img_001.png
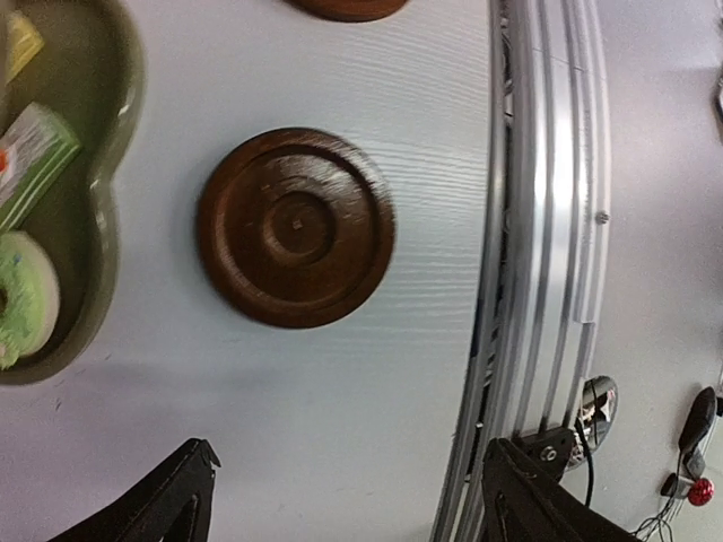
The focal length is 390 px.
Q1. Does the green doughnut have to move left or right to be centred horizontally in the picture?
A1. right

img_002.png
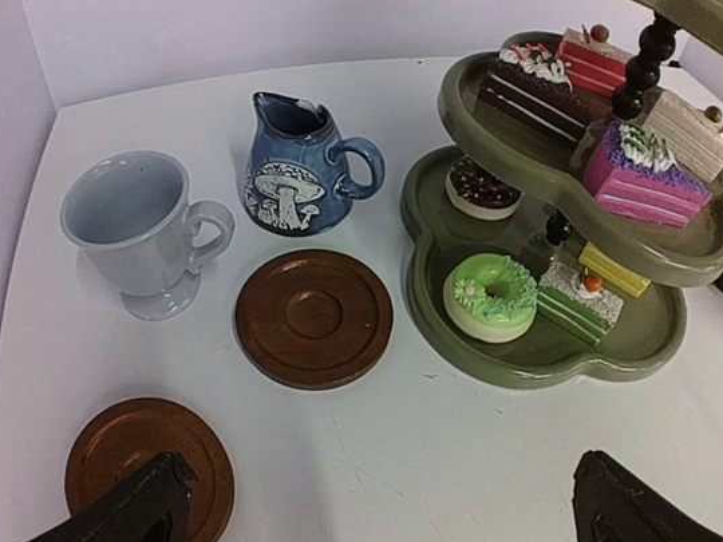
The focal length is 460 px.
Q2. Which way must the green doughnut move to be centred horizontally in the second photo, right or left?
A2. left

